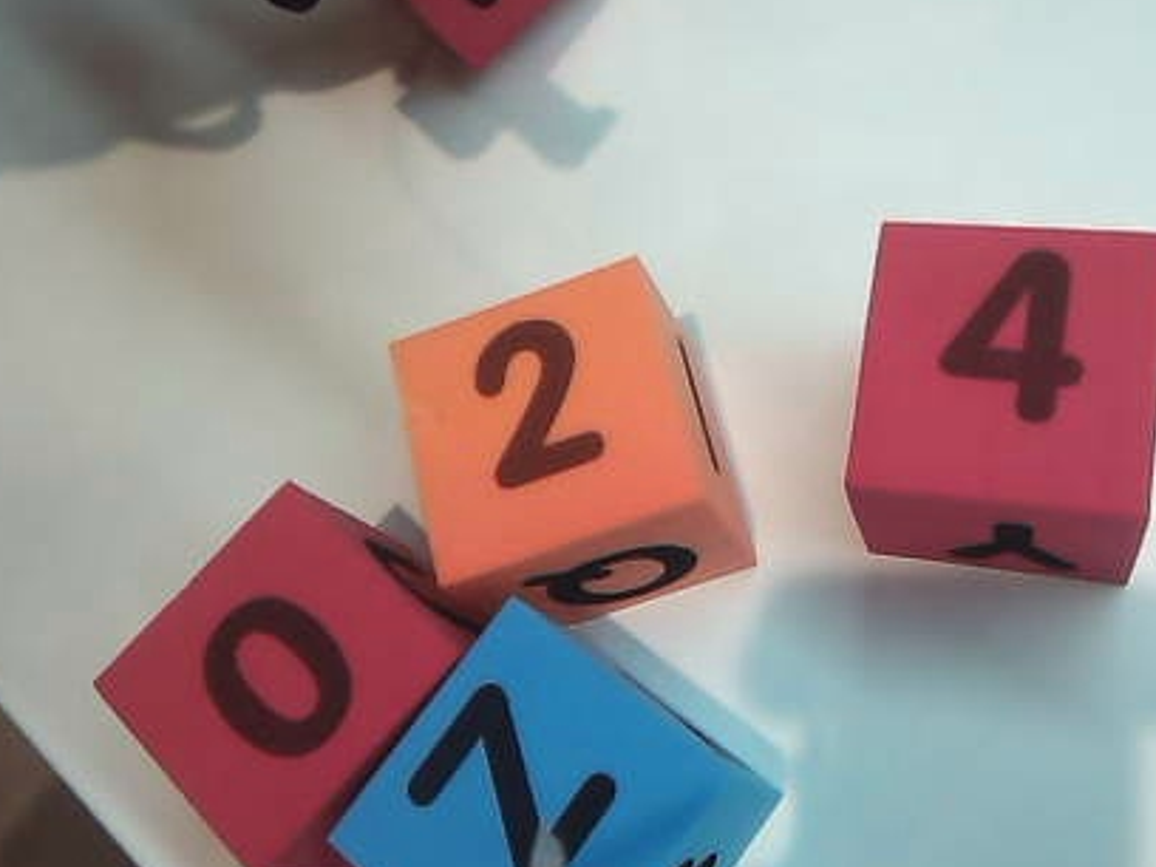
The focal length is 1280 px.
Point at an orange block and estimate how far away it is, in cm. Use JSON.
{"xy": [579, 494], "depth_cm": 22.6}
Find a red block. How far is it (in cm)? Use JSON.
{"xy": [276, 678], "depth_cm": 22.9}
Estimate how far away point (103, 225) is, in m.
0.337
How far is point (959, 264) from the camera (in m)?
0.225
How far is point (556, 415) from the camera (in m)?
0.232
